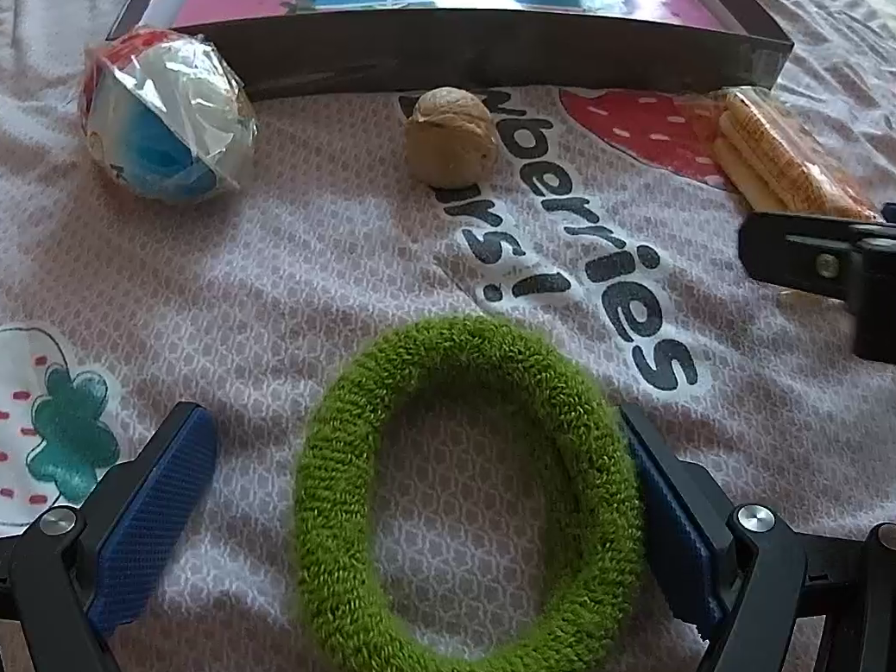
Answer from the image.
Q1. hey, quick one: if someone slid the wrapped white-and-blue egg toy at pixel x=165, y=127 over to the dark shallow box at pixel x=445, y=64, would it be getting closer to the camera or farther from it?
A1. Farther

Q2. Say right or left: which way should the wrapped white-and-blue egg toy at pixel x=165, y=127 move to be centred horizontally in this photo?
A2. Right

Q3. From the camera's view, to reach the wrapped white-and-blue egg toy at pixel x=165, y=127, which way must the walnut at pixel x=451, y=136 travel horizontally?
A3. Left

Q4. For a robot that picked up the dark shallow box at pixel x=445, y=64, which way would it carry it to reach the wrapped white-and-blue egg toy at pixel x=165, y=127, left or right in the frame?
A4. Left

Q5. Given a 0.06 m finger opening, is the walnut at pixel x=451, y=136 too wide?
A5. No

